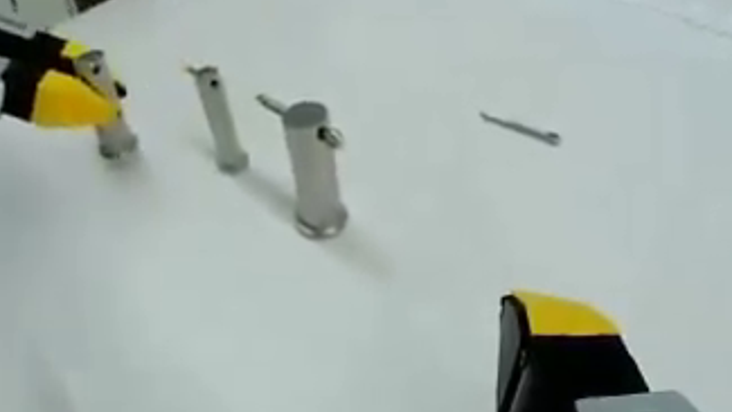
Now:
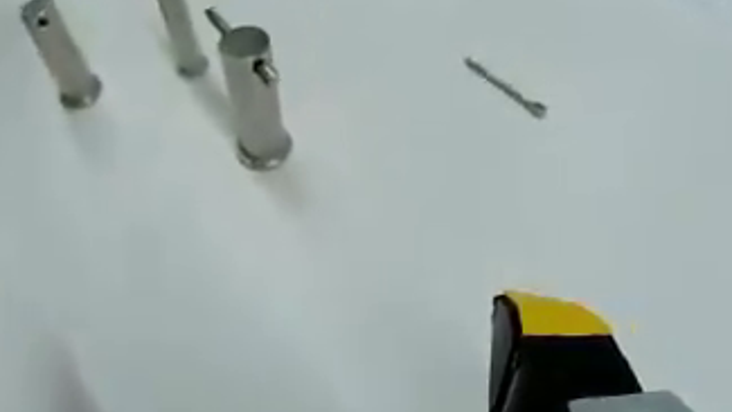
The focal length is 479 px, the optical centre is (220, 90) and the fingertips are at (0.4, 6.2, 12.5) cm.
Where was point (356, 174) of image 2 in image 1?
[409, 227]
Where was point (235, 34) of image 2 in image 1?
[293, 111]
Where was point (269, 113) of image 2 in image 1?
[328, 183]
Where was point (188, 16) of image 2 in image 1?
[229, 114]
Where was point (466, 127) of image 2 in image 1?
[494, 167]
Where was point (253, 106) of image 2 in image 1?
[313, 178]
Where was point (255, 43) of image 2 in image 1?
[314, 115]
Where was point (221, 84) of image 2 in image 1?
[279, 163]
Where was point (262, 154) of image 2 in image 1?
[321, 223]
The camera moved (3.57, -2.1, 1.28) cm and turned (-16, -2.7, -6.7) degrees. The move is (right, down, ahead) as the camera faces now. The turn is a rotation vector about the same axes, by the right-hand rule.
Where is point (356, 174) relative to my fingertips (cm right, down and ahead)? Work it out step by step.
Match in image 1: (409, 227)
Lens distortion: too large to triangulate
Depth ≈ 19.9 cm
Right of the camera ≈ 5.9 cm
Down from the camera ≈ 3.6 cm
From the fingertips = (right, down, depth) − fingertips = (5.9, 3.6, 19.9) − (0.4, 6.2, 12.5) = (5.5, -2.6, 7.4) cm
Between the fingers? no
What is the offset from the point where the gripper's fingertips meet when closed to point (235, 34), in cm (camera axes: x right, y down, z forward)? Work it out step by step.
Match in image 1: (293, 111)
Lens distortion: small
With the camera's turn undone = (293, 111) rotated by (16, 2.7, 6.7) degrees = (323, -15)
Shift in x = 323 − 235 = 88 px
Pixels from centre = 323 − 220 = 103 px
Depth = (focal length × move right − pixels from centre × move ahead) / shift = (479 × 3.57 − 103 × 1.28) / 88 = (1710.03 − 131.84) / 88 = 1578.19 / 88 = 17.9 cm
Right of the camera = (x − centre x) × depth / focal length = (235 − 220) × 17.9 / 479 = 0.6 cm
Down from the camera = (y − centre y) × depth / focal length = (34 − 90) × 17.9 / 479 = -2.1 cm
From the fingertips = (right, down, depth) − fingertips = (0.6, -2.1, 17.9) − (0.4, 6.2, 12.5) = (0.2, -8.3, 5.4) cm
Between the fingers? no
